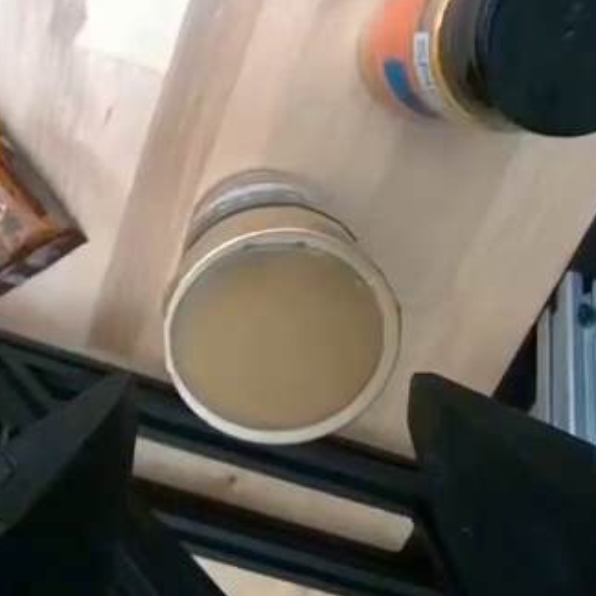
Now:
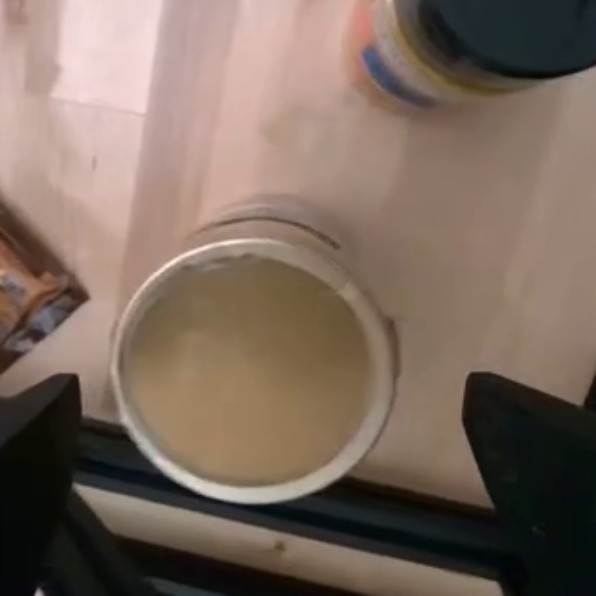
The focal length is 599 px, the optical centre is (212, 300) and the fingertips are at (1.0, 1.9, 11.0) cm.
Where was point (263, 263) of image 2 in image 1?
[313, 252]
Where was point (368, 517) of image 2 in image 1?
[314, 459]
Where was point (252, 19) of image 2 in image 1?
[280, 0]
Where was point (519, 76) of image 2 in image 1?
[534, 133]
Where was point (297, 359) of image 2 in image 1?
[322, 332]
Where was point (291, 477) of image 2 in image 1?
[296, 426]
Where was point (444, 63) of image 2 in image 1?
[472, 103]
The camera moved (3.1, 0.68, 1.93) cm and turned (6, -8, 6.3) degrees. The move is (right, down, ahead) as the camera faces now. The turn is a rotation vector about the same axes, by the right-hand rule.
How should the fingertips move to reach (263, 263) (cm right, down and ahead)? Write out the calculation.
In image 1: (313, 252)
Lens distortion: small
Corrected for the turn = (313, 252) rotated by (-6, 8, -6.3) degrees = (398, 298)
Parallax in x = 398 - 263 = 135 px
Pixels from centre = 398 - 212 = 186 px
Depth = (focal length * move right - pixels from centre * move ahead) / parallax = (599 * 3.1 - 186 * 1.93) / 135 = (1856.9 - 358.98) / 135 = 1497.92 / 135 = 11.1 cm
Right of the camera = (x - centre x) * depth / focal length = (263 - 212) * 11.1 / 599 = 0.9 cm
Down from the camera = (y - centre y) * depth / focal length = (263 - 300) * 11.1 / 599 = -0.7 cm
Offset = (right, down, depth) - fingertips = (0.9, -0.7, 11.1) - (1.0, 1.9, 11.0) = (-0.1, -2.6, 0.1) cm
If I closed now, would that point be between the fingertips? no
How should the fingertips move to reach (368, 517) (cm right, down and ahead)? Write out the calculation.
In image 1: (314, 459)
Lens distortion: small
Corrected for the turn = (314, 459) rotated by (-6, 8, -6.3) degrees = (430, 518)
Parallax in x = 430 - 368 = 62 px
Pixels from centre = 430 - 212 = 218 px
Depth = (focal length * move right - pixels from centre * move ahead) / parallax = (599 * 3.1 - 218 * 1.93) / 62 = (1856.9 - 420.74) / 62 = 1436.16 / 62 = 23.2 cm
Right of the camera = (x - centre x) * depth / focal length = (368 - 212) * 23.2 / 599 = 6.0 cm
Down from the camera = (y - centre y) * depth / focal length = (517 - 300) * 23.2 / 599 = 8.4 cm
Offset = (right, down, depth) - fingertips = (6.0, 8.4, 23.2) - (1.0, 1.9, 11.0) = (5.0, 6.5, 12.2) cm
If I closed now, would that point be between the fingertips? no
